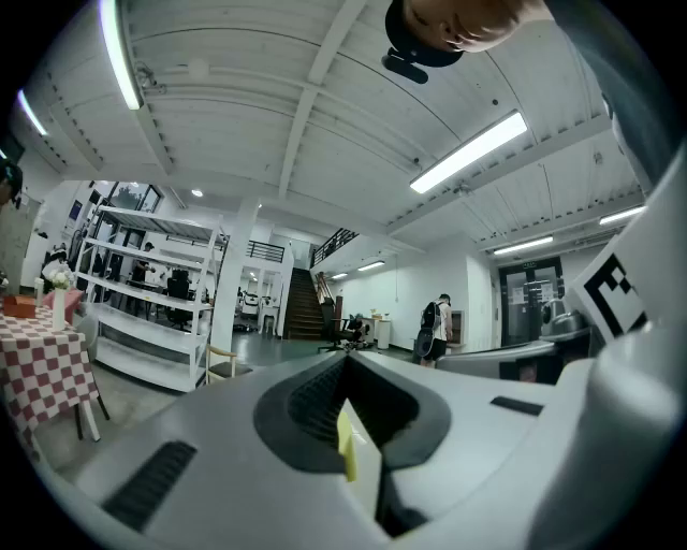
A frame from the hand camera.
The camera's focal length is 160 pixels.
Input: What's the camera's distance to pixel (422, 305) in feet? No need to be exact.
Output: 11
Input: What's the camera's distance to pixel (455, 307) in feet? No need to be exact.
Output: 9
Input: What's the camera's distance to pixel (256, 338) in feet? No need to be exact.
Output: 10
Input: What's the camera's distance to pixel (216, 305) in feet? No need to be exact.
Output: 5
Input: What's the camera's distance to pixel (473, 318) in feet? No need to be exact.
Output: 8
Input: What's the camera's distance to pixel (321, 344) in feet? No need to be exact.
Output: 12
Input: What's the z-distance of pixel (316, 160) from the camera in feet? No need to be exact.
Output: 5
